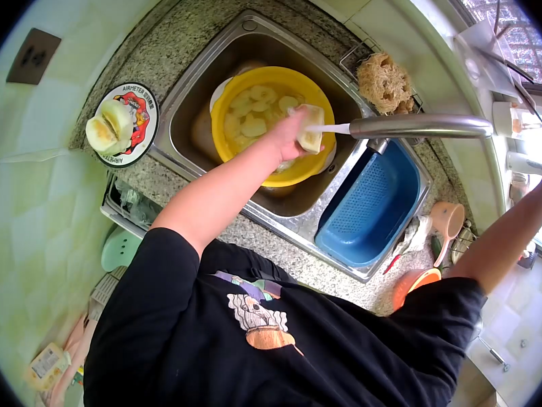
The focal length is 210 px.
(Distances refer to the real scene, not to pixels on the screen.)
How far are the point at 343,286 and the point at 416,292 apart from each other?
330 mm

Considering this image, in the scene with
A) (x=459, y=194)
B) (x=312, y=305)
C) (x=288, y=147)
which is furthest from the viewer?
(x=459, y=194)

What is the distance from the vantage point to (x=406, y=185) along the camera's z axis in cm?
56.4

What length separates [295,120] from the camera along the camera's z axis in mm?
345

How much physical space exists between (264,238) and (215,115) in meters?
0.314

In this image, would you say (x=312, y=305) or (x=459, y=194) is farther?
(x=459, y=194)

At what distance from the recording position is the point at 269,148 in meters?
0.329

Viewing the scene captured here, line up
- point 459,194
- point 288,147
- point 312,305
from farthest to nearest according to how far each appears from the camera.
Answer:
point 459,194, point 288,147, point 312,305

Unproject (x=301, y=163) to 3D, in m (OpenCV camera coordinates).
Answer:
(0.082, -0.111, 0.561)

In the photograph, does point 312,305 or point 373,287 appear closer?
point 312,305

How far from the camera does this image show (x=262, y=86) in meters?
0.500

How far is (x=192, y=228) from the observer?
0.854 feet

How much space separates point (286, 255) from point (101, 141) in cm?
50.6

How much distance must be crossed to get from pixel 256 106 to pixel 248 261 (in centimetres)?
38.9

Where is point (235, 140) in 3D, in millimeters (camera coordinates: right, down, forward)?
(-92, -165, 519)

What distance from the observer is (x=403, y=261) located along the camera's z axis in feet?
1.961

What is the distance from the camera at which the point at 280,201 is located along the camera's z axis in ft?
1.948

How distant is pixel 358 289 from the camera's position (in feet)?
1.931

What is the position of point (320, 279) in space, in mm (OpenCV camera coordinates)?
(140, 215, 550)

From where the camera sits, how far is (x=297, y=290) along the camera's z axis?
26.4 cm

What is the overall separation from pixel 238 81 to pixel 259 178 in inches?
10.71

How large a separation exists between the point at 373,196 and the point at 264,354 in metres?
0.591
